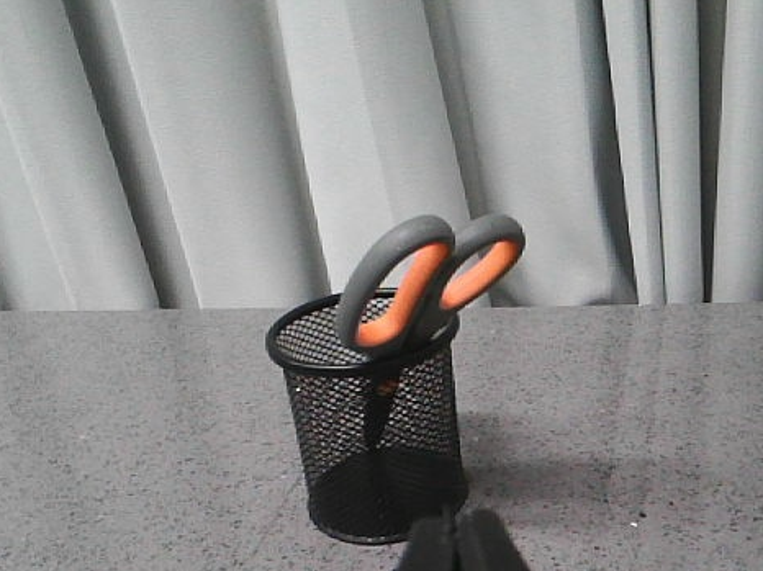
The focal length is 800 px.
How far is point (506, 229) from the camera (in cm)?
30.3
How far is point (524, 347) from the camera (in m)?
0.549
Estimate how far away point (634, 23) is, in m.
0.528
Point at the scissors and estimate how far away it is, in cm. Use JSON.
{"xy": [431, 293], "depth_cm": 31.0}
